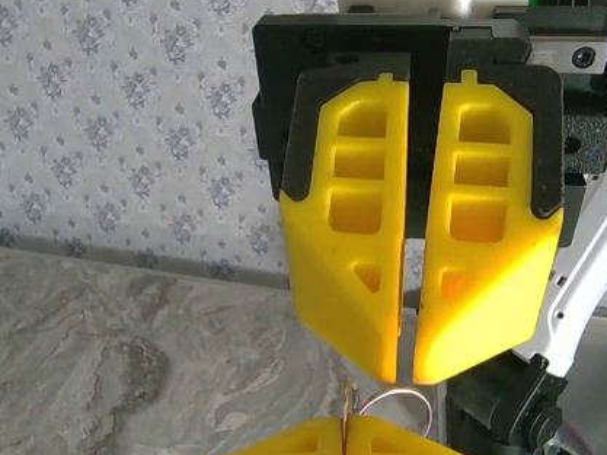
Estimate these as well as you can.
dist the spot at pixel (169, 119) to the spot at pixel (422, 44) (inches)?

Close to 26.4 in.

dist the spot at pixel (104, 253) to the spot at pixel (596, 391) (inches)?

Close to 27.8 in.

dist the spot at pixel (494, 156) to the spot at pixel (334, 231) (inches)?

Close to 1.4 in.

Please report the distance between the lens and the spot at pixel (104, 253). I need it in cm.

89.1 cm, roughly.

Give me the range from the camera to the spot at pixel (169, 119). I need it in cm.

I'd estimate 77.3 cm.

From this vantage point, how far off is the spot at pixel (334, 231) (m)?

Depth: 0.110 m.

